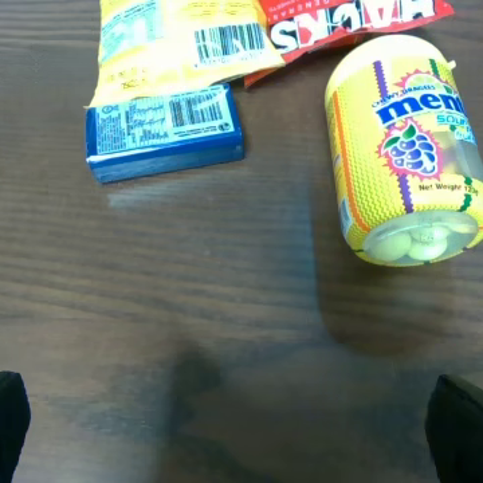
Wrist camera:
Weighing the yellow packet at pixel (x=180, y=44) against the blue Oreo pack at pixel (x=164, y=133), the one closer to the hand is the blue Oreo pack.
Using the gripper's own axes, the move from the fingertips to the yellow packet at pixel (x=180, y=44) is 2.3 cm to the left, 6.5 cm up and 18.7 cm forward.
